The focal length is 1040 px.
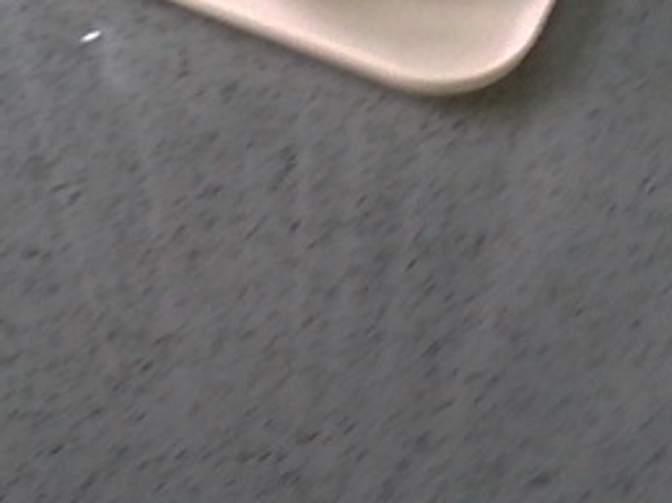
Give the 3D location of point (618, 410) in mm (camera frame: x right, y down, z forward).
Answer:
(84, 48, 317)

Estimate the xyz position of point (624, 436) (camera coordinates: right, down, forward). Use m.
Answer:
(0.084, 0.055, 0.312)

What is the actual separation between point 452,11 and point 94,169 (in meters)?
0.148

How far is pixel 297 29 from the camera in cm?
38.8

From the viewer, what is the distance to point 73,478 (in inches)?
11.39

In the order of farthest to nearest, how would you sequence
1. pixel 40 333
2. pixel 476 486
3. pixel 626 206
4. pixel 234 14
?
1. pixel 234 14
2. pixel 626 206
3. pixel 40 333
4. pixel 476 486

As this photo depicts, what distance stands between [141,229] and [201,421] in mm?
74

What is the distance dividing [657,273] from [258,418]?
13.8cm

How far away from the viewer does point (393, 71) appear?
0.383m

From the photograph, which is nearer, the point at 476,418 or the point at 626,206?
the point at 476,418

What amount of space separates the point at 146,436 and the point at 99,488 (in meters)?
0.021

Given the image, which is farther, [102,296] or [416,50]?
[416,50]

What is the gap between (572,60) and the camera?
39.6 centimetres

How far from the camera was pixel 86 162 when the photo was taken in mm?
358

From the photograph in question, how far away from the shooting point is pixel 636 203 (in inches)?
14.21

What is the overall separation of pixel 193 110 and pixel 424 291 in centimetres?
10.7

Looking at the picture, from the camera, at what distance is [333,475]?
29.6cm

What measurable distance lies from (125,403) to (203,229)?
6.8cm

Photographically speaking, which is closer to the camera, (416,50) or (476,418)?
(476,418)

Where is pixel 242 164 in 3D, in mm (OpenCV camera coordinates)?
(-33, -29, 360)

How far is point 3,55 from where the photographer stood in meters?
0.383

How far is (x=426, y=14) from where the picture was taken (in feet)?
1.322

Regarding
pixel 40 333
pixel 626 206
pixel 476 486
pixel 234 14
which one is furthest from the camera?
pixel 234 14
